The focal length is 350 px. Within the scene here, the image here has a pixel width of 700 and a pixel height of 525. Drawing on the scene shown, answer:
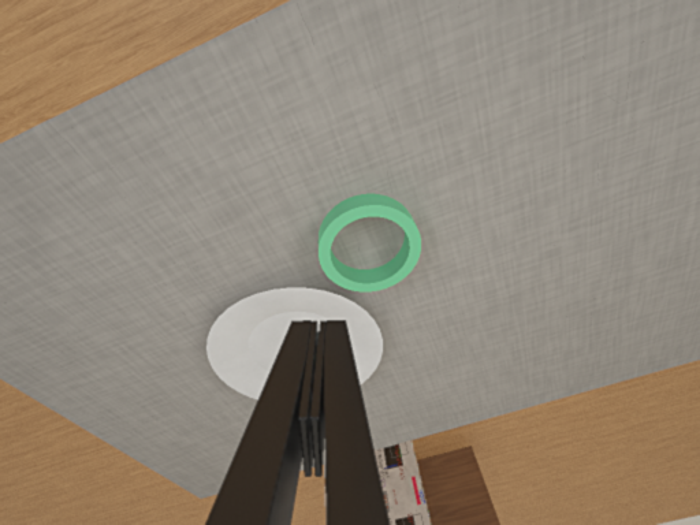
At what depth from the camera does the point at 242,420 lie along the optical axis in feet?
1.68

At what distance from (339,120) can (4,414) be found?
2.10 metres

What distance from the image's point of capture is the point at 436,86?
274 mm

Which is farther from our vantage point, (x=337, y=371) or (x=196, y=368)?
(x=196, y=368)

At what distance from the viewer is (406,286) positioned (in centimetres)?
39.0

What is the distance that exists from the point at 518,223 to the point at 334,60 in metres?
0.23

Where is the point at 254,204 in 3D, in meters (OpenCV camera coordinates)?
(-0.087, -0.053, 0.318)

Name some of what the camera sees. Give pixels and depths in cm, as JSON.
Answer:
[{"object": "plate", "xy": [265, 326], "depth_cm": 40.1}]

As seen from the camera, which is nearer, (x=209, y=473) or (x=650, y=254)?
(x=650, y=254)

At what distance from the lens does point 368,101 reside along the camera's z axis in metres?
0.28

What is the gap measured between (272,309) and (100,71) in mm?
844

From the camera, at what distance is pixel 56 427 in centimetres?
160.9

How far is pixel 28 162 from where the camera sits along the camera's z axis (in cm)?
28.0

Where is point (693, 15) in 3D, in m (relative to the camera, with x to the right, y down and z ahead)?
(0.257, -0.185, 0.261)

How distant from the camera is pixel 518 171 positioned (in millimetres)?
321

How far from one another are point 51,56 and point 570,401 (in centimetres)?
247.1

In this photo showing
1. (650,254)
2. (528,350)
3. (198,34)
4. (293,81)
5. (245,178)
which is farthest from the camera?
(198,34)

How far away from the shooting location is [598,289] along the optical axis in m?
0.42
